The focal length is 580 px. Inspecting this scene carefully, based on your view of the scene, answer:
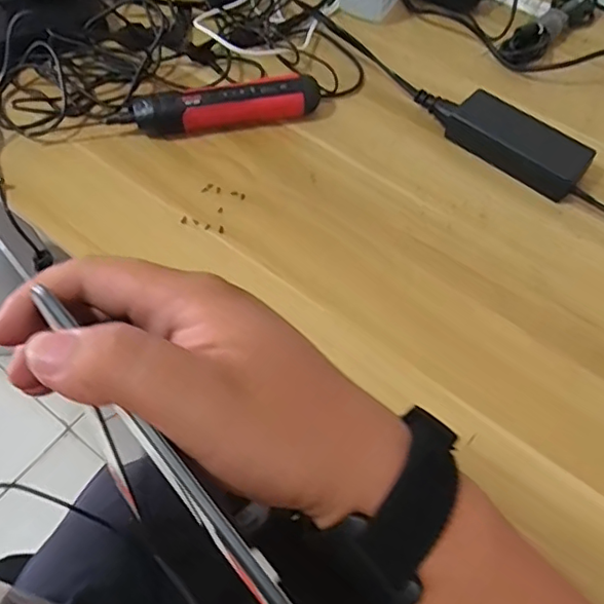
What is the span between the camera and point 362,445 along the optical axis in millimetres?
191

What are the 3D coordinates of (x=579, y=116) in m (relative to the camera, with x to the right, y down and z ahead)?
(0.277, -0.185, 0.578)

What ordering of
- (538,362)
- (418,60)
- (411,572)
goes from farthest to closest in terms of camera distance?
(418,60) → (538,362) → (411,572)

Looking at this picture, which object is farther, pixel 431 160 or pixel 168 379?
pixel 431 160

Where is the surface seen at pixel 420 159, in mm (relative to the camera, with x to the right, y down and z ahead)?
(111, -133, 541)

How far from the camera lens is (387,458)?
0.19 m

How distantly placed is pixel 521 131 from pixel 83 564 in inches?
21.01

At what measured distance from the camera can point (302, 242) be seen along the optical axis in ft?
1.66

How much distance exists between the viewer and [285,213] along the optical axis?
1.700 feet

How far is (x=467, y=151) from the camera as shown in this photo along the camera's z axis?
1.794 feet

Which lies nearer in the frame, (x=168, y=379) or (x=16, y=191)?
(x=168, y=379)

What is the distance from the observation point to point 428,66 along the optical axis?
0.59 meters

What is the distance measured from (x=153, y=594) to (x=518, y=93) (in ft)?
1.88

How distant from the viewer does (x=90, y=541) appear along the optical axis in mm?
498

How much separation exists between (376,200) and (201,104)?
187mm

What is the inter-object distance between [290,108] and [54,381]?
44.1cm

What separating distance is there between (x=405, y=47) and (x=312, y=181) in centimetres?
19.6

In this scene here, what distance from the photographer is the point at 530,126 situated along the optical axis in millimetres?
533

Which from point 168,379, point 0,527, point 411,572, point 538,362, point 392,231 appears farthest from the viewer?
point 0,527

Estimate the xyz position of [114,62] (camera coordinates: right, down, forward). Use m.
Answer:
(-0.199, -0.255, 0.617)

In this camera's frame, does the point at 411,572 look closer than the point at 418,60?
Yes

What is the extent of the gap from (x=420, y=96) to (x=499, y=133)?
0.291ft

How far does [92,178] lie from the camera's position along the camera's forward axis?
0.54m
